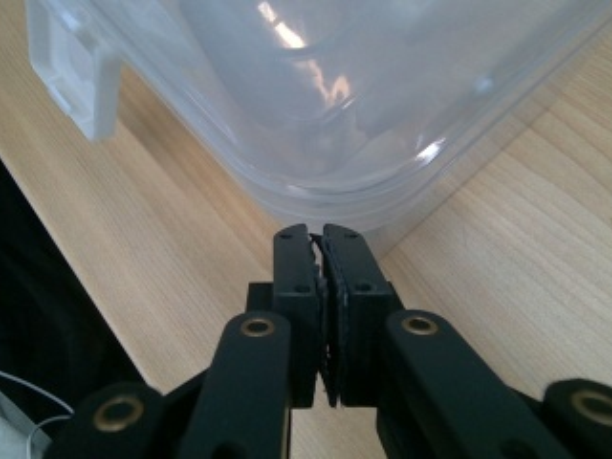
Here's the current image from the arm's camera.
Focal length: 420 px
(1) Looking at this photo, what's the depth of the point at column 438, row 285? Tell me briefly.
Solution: Along the camera's viewing axis, the point at column 438, row 285 is 0.201 meters out.
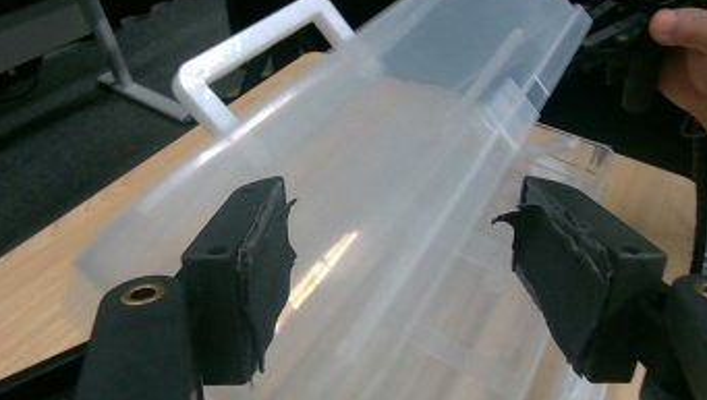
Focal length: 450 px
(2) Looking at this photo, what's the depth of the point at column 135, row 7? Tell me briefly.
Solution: Along the camera's viewing axis, the point at column 135, row 7 is 2.280 meters out.
